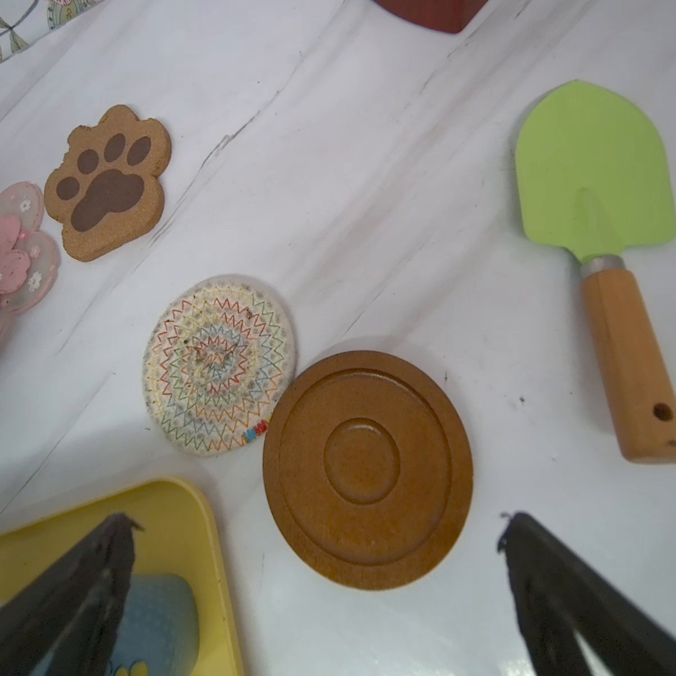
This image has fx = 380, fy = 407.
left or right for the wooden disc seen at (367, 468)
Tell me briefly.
From what I can see, right.

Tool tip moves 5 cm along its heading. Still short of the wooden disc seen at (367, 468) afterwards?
yes

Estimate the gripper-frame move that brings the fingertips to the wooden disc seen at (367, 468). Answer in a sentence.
Move 3.0 cm to the right, 6.9 cm down and 8.4 cm forward.

